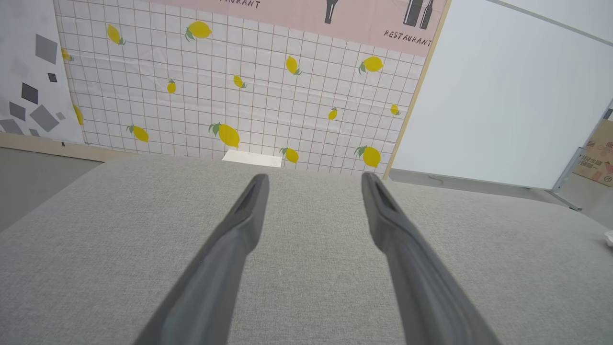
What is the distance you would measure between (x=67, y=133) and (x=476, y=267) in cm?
133.7

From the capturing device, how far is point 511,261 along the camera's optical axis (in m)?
0.313

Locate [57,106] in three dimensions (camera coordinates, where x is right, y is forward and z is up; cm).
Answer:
(-93.0, 84.7, 21.2)

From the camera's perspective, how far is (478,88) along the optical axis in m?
1.040

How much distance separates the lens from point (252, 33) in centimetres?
77.2

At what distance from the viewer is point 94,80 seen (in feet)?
2.664

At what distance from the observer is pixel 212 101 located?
868 millimetres

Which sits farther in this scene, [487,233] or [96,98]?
[96,98]

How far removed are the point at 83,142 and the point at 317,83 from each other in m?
0.965

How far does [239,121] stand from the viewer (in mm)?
906

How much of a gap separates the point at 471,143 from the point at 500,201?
822 mm

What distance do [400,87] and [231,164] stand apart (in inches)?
27.68

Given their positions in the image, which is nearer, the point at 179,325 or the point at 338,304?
the point at 179,325

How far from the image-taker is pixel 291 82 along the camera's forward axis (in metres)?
0.847

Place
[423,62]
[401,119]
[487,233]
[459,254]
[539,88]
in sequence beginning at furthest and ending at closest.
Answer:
[539,88]
[401,119]
[423,62]
[487,233]
[459,254]

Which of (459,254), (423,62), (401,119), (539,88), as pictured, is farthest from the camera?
(539,88)

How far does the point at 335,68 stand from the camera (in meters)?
0.831

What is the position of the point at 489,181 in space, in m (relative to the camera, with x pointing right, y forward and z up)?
(1.031, 1.280, -0.102)

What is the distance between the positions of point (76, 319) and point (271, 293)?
0.159 metres

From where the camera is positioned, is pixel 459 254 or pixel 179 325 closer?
pixel 179 325

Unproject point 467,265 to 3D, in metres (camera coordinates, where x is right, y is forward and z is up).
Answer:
(0.210, 0.295, -0.132)

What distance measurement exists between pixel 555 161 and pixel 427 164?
752mm

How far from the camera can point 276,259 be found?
0.259m
